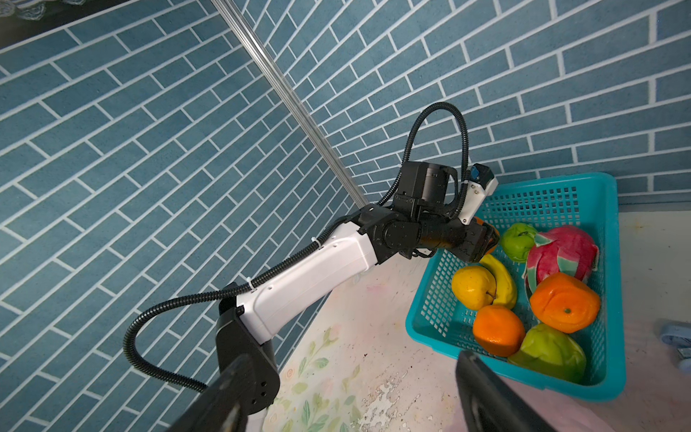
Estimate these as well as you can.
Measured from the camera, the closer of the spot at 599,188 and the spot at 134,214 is the spot at 599,188.
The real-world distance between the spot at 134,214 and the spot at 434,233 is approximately 63cm.
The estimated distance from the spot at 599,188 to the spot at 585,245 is 11cm.
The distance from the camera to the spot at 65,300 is 48cm.
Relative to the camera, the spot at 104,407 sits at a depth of 51cm.
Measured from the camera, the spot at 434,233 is 35cm away.
